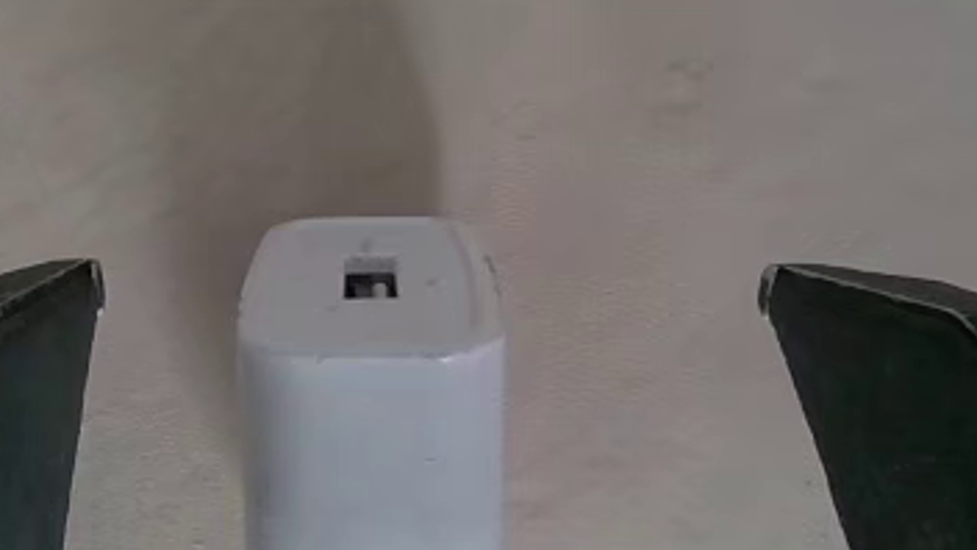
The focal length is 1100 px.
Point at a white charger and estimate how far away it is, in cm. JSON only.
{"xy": [373, 340], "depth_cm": 9.6}
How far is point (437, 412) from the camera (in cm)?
9.6
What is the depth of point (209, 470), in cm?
13.9
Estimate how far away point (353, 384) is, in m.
0.095
